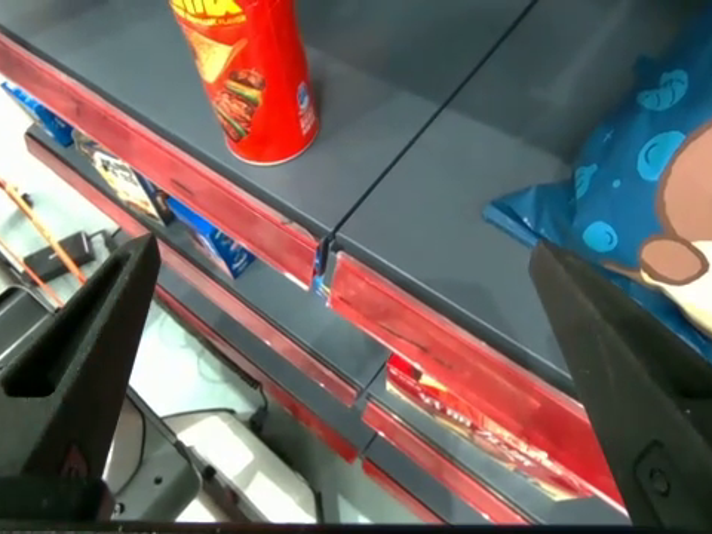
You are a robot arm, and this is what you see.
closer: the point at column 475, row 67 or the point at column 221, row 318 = the point at column 475, row 67
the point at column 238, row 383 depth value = 1.15 m
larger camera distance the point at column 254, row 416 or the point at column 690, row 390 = the point at column 254, row 416
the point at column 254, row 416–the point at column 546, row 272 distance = 1.07 m
